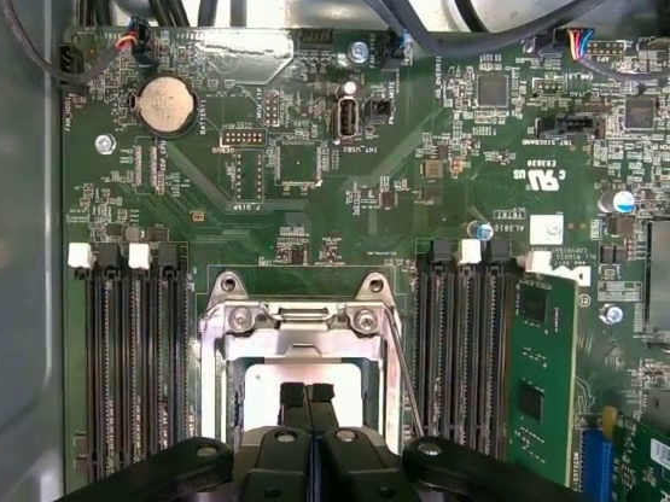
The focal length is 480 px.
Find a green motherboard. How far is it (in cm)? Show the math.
Position in the image: (330, 157)
Edge pixels: (70, 260), (650, 257)
Size in the image = sqrt((650 - 70)^2 + (260 - 257)^2) = 580 px
Physical size ≈ 21.6 cm
Distance = focal length * physical size / size in the image = 480 * 21.6 / 580 = 17.9 cm
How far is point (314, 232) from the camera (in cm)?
18.2
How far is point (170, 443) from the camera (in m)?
0.181
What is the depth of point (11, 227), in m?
0.149
